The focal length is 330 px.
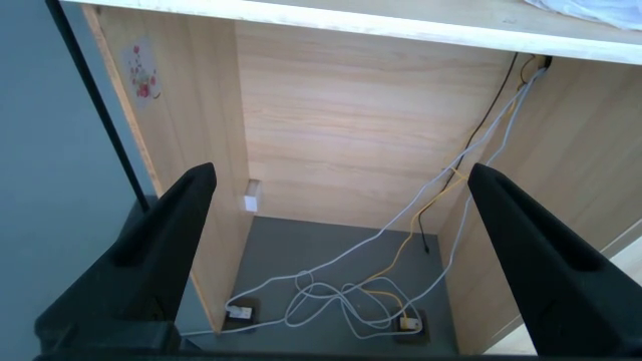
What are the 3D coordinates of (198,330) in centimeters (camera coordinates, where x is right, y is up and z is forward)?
(-35.1, -40.3, 96.0)

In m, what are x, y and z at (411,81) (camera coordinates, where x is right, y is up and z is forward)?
(0.234, 0.277, 0.863)

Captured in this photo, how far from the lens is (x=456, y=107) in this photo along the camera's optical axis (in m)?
0.908

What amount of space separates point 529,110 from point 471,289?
0.524m

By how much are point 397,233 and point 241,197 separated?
60.0 centimetres

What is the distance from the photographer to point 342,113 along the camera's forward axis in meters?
0.941

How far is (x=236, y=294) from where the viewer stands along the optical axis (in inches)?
42.62

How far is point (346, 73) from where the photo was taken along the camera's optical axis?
0.857 metres

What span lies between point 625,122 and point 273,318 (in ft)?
3.171

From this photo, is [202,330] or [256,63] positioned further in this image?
[202,330]

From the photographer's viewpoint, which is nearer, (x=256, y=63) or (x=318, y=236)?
(x=256, y=63)

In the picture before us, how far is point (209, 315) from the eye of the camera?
88.2cm

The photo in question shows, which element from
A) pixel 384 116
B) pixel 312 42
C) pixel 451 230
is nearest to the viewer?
pixel 312 42

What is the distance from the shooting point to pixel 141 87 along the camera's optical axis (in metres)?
0.435

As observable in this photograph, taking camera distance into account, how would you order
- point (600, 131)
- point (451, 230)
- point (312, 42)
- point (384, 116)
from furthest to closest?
1. point (451, 230)
2. point (384, 116)
3. point (312, 42)
4. point (600, 131)

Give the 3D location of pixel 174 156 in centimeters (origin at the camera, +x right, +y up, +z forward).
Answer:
(-24.3, 5.3, 55.5)

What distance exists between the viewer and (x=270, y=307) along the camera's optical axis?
1067 mm

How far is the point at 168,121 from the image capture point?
1.695ft

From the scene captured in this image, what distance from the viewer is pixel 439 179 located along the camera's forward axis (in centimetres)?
108.9

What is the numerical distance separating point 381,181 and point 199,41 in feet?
2.322

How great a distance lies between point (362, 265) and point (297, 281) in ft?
0.769

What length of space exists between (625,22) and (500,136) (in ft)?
2.013

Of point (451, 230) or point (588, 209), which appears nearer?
point (588, 209)
